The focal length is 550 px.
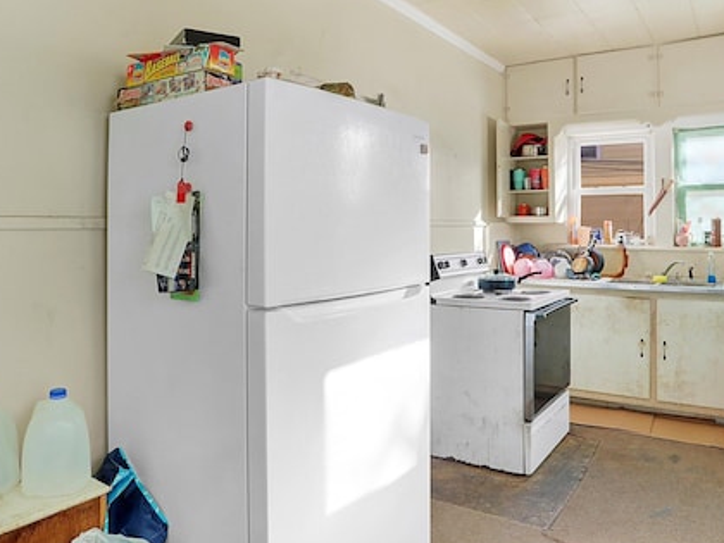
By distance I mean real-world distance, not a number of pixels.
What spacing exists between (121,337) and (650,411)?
3542mm

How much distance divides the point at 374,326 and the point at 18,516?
3.20 feet

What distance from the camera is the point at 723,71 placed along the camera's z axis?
11.9ft

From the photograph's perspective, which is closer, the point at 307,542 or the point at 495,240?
the point at 307,542

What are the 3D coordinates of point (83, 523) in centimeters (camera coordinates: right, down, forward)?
(-72, 65, 156)

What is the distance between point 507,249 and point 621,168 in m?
1.16

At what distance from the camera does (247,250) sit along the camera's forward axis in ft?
4.57

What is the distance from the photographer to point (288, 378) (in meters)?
1.42

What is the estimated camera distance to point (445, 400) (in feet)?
10.4

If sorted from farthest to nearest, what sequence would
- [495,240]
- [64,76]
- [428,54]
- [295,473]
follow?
[495,240] > [428,54] > [64,76] > [295,473]

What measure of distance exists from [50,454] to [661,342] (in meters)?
3.52

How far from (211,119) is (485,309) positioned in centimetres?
195

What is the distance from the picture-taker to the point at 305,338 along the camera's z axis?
57.6 inches

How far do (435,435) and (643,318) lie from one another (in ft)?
5.59

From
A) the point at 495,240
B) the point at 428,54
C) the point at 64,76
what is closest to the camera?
the point at 64,76

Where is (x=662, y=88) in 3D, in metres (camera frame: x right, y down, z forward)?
(2.27, -1.38, 3.89)

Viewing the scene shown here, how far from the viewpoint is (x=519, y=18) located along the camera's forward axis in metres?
3.43

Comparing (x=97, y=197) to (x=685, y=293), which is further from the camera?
(x=685, y=293)

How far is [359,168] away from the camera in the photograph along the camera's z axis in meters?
1.60

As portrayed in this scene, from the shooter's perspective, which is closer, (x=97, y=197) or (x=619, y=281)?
(x=97, y=197)

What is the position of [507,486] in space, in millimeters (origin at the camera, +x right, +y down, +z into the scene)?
(751, 1096, 2823)

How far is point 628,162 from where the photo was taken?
428 cm

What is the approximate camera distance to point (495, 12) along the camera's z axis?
3353 millimetres
